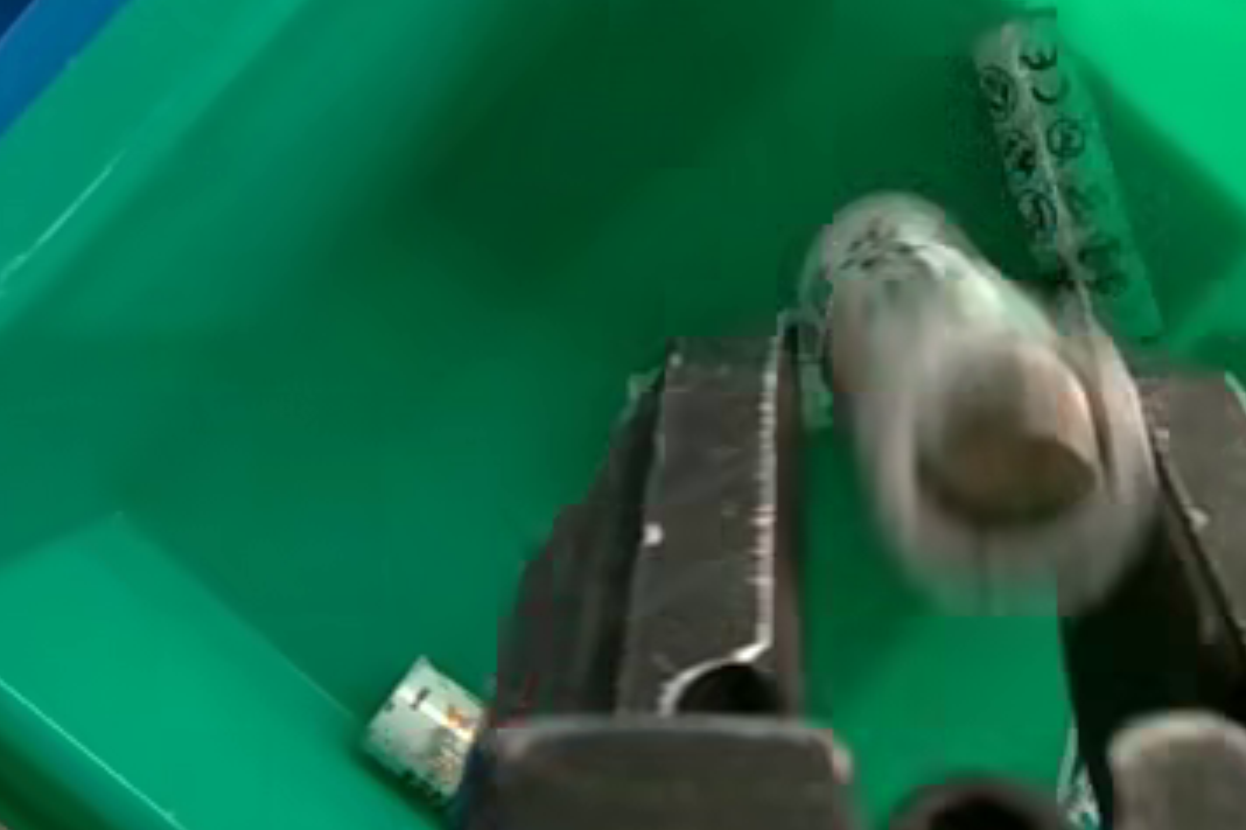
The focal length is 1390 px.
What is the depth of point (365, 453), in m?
0.178
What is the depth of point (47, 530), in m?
0.152
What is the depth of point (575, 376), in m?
0.182
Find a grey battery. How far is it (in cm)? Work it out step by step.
Location: (1062, 180)
Endpoints: (1011, 200), (1111, 169)
Size in the image = sqrt((1111 - 1011)^2 + (200 - 169)^2) = 105 px
Physical size: about 1.4 cm
Distance from the camera = focal length * physical size / size in the image = 1390 * 1.4 / 105 = 18.5 cm
